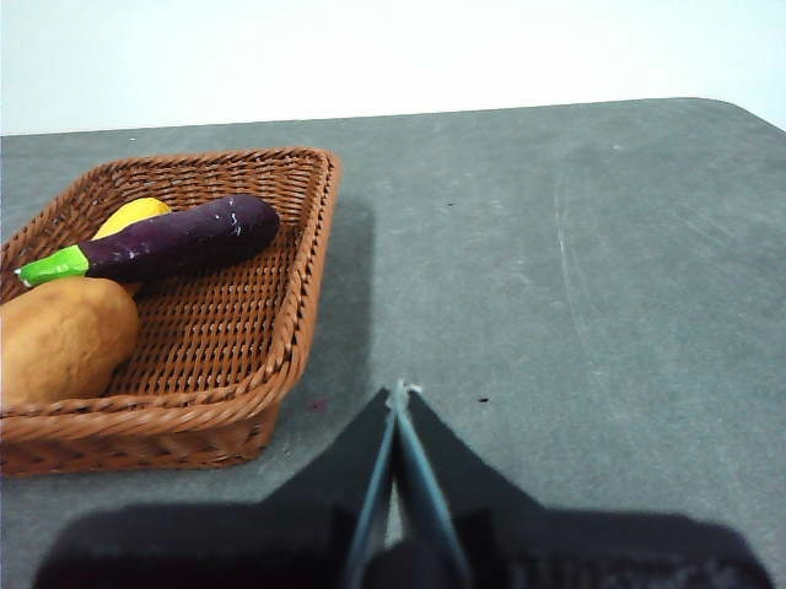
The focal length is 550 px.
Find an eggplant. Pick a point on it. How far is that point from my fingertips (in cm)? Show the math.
Where the fingertips would meet: pixel (402, 399), depth ~ 13.4 cm
Eggplant: pixel (173, 241), depth ~ 33.8 cm
Forward = object depth - fingertip depth = 33.8 - 13.4 = 20.4 cm
Right of the fingertips ~ -13.9 cm
Down from the fingertips ~ -5.7 cm
Total distance = sqrt(forward**2 + right**2 + down**2) = sqrt(20.4**2 + (-13.9)**2 + (-5.7)**2) = 25.3 cm
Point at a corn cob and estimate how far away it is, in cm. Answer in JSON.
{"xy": [133, 217], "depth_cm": 36.9}
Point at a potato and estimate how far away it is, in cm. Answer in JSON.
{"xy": [62, 340], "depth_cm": 25.7}
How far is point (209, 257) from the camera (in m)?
0.363
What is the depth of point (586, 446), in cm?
26.7
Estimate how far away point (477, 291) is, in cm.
38.0
